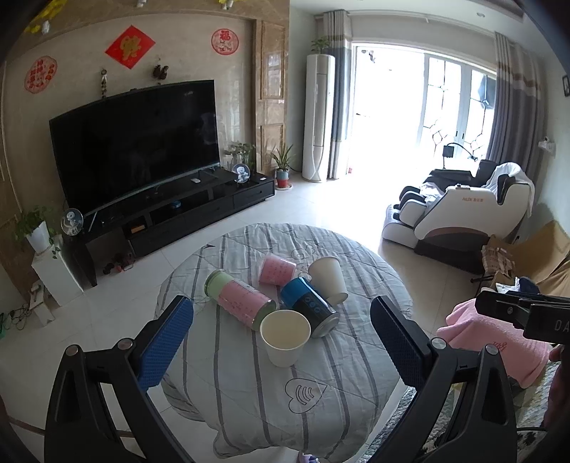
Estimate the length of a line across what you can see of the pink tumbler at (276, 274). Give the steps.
Physical span ≈ 6.1 cm
Endpoints: (274, 286), (281, 258)
Apparent span = √((281 − 274)² + (286 − 258)²) = 29 px
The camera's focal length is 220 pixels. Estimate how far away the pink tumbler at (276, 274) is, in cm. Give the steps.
Depth = focal length × physical span ÷ apparent span = 220 × 6.1 ÷ 29 = 46.3 cm
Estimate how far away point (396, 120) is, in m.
2.32
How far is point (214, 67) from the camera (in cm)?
155.6
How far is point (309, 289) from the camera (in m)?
0.39
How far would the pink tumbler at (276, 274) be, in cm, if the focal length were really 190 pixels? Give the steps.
Depth = focal length × physical span ÷ apparent span = 190 × 6.1 ÷ 29 = 40.0 cm
